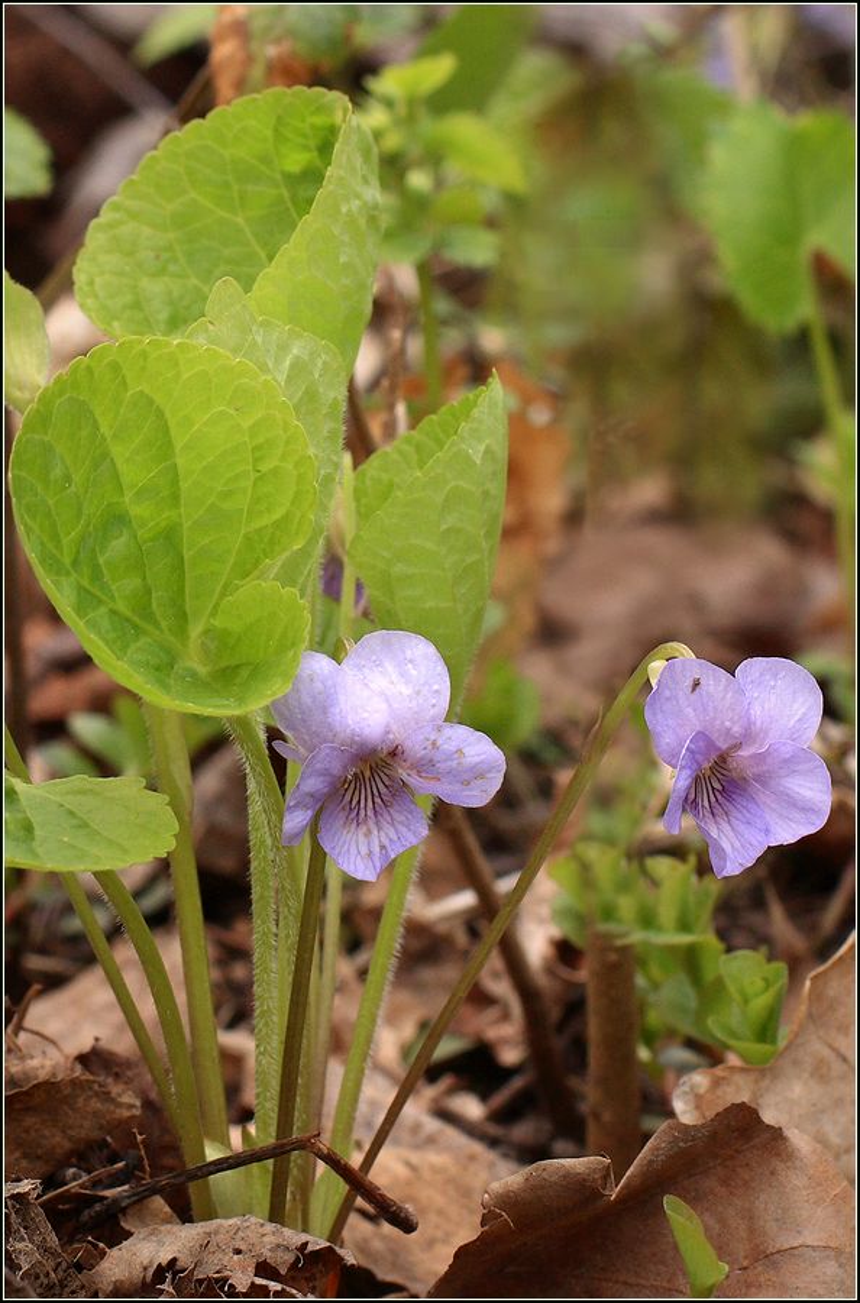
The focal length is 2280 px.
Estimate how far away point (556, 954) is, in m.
0.324
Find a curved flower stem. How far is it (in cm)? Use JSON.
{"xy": [510, 908], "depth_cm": 20.9}
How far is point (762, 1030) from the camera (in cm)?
24.6
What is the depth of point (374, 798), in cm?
19.8
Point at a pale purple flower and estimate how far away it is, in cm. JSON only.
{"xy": [377, 749], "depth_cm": 19.5}
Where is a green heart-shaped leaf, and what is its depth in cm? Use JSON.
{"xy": [170, 519], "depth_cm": 19.9}
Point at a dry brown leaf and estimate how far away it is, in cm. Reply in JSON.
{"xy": [798, 1070], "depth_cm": 24.7}
